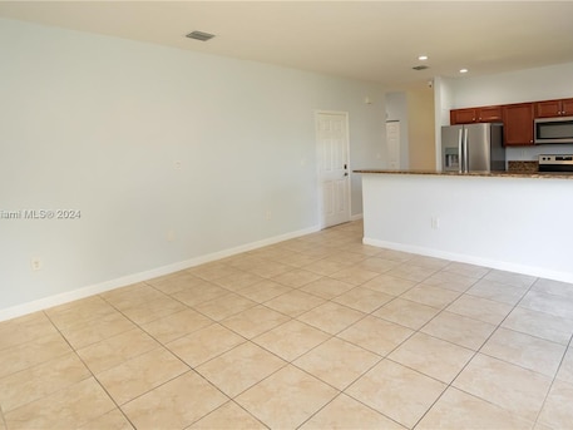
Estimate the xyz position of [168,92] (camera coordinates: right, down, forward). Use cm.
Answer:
(-131, -138, 456)

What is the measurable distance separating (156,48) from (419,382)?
4.17m

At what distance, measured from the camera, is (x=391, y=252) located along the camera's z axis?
4.88 m

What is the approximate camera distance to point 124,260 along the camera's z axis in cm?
437

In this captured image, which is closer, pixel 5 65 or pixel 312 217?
pixel 5 65

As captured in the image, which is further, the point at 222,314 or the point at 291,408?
the point at 222,314

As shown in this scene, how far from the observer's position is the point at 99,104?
161 inches

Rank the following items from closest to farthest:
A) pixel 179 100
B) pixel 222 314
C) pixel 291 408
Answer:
pixel 291 408, pixel 222 314, pixel 179 100

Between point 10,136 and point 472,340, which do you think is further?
point 10,136

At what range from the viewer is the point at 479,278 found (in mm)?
3746

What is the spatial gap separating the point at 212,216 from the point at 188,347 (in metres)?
2.42

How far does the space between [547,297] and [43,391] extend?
3765 millimetres

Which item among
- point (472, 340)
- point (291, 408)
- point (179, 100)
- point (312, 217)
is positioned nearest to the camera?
point (291, 408)

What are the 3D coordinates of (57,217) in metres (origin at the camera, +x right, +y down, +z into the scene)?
(-2.14, 0.02, 3.91)

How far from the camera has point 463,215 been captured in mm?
4278

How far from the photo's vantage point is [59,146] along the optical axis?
12.7ft

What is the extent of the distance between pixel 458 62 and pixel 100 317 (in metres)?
5.44

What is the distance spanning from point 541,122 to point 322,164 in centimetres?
344

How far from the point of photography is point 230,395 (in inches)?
87.9

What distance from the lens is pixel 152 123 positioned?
446cm

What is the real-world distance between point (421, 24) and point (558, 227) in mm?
2381

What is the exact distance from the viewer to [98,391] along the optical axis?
7.88ft

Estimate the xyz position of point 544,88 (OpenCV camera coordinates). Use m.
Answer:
(4.04, -1.98, 5.79)
